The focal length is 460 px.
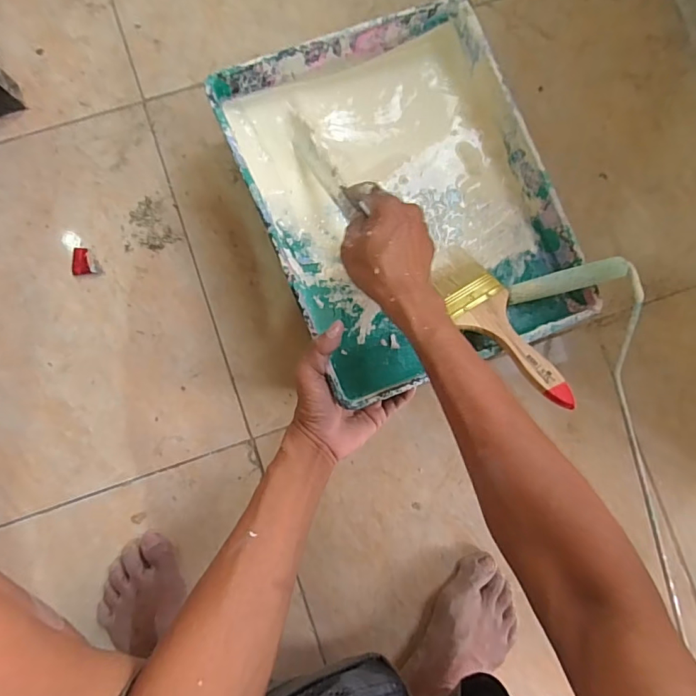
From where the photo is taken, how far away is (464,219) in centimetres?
48.2

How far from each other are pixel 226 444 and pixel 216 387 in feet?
0.205

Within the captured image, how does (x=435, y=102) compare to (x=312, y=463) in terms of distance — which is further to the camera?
(x=435, y=102)

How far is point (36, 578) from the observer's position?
0.468 meters

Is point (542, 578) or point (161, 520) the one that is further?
point (161, 520)

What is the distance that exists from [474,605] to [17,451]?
1.638ft

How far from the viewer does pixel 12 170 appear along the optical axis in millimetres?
499

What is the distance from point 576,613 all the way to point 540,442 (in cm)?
9.6

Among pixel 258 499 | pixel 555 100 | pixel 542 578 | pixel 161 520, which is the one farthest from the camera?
pixel 555 100

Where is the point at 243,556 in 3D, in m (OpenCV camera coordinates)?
(-0.074, 0.147, 0.323)

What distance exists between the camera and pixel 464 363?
328 mm

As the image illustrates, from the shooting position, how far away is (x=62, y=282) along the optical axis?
1.626 ft

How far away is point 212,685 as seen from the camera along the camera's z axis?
26.8cm

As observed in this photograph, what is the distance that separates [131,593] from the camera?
1.496 feet

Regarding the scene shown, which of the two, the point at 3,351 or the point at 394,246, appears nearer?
the point at 394,246

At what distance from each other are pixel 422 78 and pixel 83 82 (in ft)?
1.233

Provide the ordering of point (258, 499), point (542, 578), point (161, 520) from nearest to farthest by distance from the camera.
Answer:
point (542, 578) < point (258, 499) < point (161, 520)

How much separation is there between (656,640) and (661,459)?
0.348 m

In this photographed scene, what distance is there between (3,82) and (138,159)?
141mm

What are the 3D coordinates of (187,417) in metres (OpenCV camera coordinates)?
(-0.174, 0.075, 0.494)

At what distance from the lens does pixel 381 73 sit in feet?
1.632

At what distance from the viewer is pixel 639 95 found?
0.539 metres

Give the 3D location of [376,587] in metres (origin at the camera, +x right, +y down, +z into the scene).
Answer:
(0.029, 0.254, 0.489)
